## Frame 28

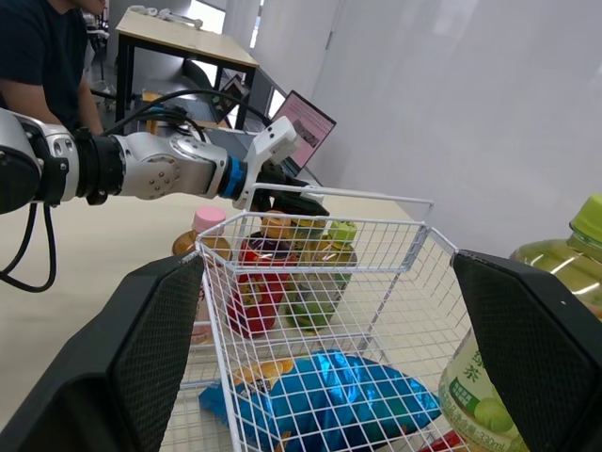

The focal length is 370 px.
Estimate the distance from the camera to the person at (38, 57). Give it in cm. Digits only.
89.4

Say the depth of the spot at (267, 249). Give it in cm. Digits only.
37.4

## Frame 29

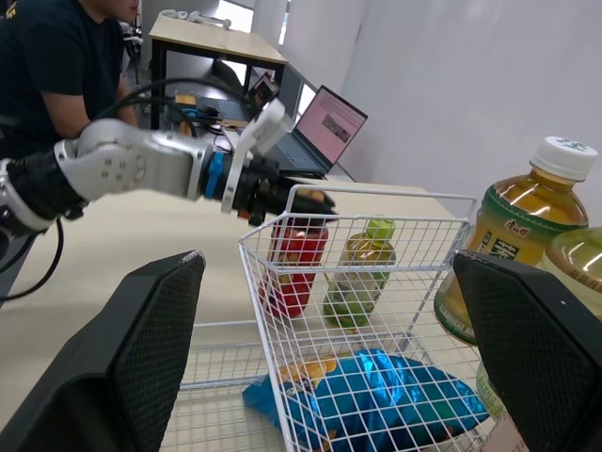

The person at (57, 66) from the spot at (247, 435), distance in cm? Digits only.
95.6

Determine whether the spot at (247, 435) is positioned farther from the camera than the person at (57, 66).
No.

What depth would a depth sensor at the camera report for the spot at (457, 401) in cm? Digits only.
28.7

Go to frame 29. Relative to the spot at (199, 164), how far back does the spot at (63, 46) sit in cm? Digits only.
53.0

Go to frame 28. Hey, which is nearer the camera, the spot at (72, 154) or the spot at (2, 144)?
spot at (2, 144)

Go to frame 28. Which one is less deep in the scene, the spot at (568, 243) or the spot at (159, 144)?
spot at (568, 243)

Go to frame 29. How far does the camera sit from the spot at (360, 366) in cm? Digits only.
28.7

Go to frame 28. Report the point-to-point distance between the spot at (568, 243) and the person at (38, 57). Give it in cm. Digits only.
114.2

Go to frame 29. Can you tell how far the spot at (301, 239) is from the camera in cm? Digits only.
33.6

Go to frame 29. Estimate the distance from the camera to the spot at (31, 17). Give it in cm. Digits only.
83.2

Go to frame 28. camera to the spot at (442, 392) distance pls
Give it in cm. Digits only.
23.6

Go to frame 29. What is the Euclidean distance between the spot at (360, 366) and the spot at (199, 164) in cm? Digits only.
22.2

